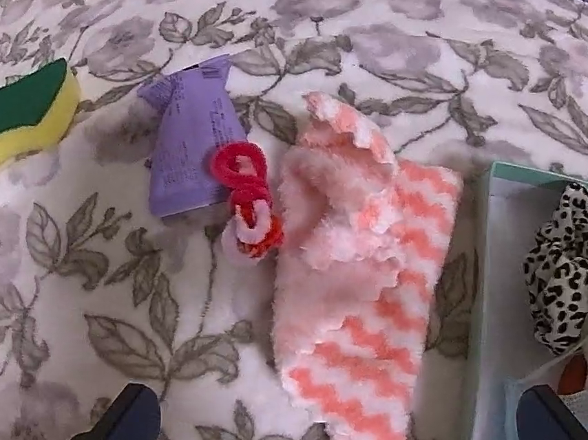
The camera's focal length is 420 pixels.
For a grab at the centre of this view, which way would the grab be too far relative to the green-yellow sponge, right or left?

Right.

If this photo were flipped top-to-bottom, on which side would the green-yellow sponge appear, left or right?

Left.

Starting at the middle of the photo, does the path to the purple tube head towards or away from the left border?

Towards.

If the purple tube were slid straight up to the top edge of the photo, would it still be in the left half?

Yes.

